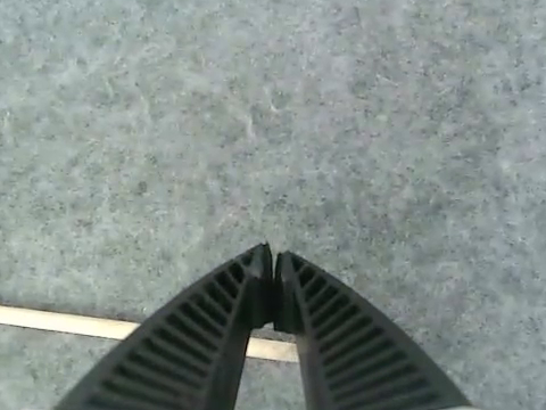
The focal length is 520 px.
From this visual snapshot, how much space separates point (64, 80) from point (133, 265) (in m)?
0.08

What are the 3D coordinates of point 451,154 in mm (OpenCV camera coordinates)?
(58, -16, 165)

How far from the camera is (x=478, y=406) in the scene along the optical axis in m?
0.15

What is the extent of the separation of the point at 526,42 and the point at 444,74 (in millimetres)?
29

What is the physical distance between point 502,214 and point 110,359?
0.12 m

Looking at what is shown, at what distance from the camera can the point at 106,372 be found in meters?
0.09

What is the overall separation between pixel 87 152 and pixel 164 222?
0.04 meters

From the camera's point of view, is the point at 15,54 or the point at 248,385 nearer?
the point at 248,385

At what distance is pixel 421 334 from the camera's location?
0.506ft

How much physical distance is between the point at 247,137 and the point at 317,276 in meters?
0.07

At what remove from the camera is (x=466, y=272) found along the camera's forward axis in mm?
155

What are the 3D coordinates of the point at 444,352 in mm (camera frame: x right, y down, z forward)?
(50, 43, 152)

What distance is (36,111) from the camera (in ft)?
0.65

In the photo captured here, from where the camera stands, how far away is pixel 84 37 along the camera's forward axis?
202 millimetres

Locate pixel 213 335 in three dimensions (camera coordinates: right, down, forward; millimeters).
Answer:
(-12, 26, 105)

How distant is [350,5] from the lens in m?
0.18

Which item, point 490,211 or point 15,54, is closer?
point 490,211

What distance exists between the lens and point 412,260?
15.9 cm

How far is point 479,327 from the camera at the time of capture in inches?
5.95

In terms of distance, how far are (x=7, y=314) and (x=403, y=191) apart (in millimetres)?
136
